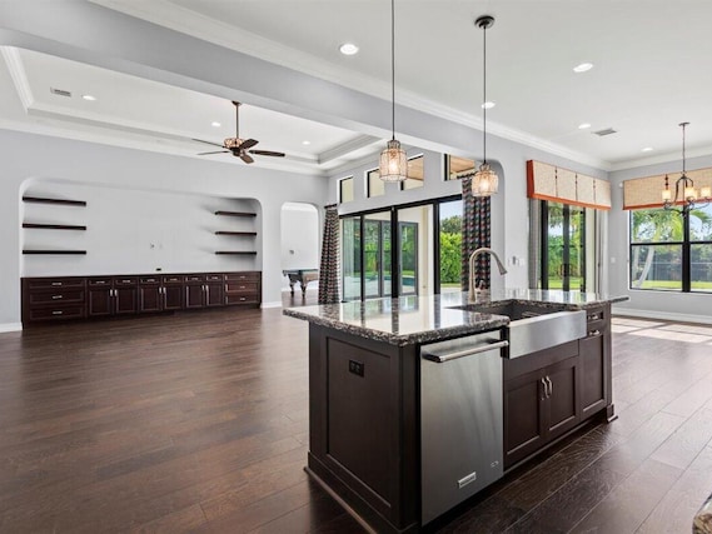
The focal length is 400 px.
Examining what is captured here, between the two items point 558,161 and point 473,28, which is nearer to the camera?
point 473,28

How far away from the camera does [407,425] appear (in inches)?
65.0

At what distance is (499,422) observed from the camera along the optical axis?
2009 mm

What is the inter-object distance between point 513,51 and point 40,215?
26.5 ft

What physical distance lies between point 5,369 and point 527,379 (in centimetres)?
504

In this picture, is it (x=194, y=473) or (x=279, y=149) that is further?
(x=279, y=149)

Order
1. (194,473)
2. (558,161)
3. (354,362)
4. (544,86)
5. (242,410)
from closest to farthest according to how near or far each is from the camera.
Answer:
1. (354,362)
2. (194,473)
3. (242,410)
4. (544,86)
5. (558,161)

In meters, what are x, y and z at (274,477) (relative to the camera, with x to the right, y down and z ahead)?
(-0.45, 1.17, 2.22)

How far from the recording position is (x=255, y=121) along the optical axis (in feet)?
21.0

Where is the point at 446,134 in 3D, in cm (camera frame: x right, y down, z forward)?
(118, -173, 511)

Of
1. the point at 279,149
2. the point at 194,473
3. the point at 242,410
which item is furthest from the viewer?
the point at 279,149

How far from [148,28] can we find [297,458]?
10.9ft

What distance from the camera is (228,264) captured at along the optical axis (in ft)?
30.5

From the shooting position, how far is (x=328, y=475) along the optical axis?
6.88 ft

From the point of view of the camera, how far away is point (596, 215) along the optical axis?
7.77 m

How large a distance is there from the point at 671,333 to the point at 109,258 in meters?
9.84

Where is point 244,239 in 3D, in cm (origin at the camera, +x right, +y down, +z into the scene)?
(-264, -65, 950)

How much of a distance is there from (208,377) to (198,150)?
545cm

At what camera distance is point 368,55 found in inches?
147

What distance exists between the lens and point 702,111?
5074 mm

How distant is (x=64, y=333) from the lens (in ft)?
20.5

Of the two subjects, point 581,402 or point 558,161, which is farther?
point 558,161

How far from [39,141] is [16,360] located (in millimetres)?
3884
